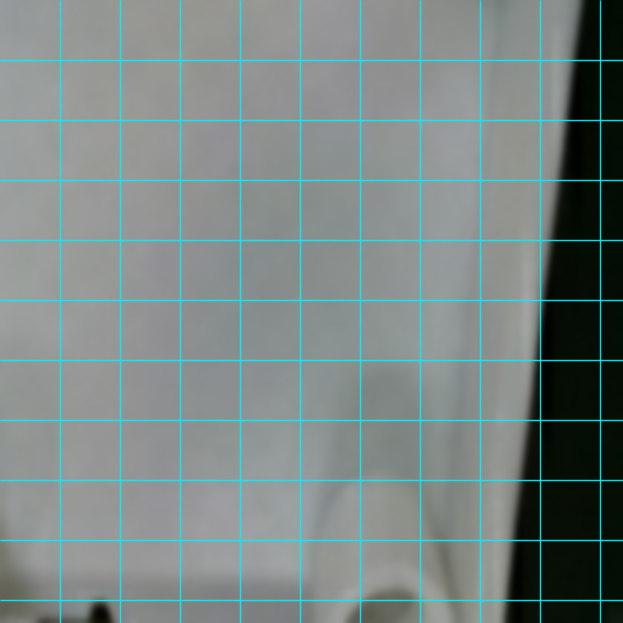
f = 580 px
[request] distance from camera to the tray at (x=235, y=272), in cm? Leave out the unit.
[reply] 16.5
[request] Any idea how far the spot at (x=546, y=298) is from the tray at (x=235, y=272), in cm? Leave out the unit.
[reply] 8.7
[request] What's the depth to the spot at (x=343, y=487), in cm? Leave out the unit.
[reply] 17.2
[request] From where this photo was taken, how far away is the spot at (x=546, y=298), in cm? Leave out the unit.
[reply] 16.2
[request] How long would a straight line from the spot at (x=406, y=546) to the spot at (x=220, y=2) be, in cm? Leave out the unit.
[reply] 9.4
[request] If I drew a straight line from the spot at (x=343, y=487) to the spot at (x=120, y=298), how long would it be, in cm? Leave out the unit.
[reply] 7.0
